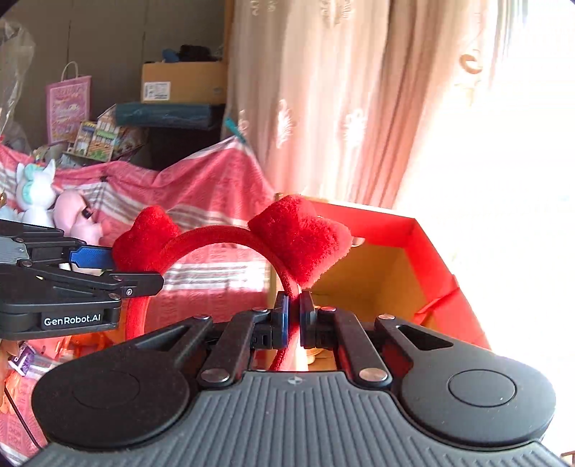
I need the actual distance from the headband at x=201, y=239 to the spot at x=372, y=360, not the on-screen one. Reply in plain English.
Measured point to point, the headband at x=201, y=239 and the spot at x=372, y=360 are 13.6 centimetres apart.
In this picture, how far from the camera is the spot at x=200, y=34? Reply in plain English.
From where the picture was taken, the spot at x=200, y=34 is about 76.1 centimetres away.
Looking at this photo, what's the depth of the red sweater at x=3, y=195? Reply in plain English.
The camera can't see the red sweater from here.
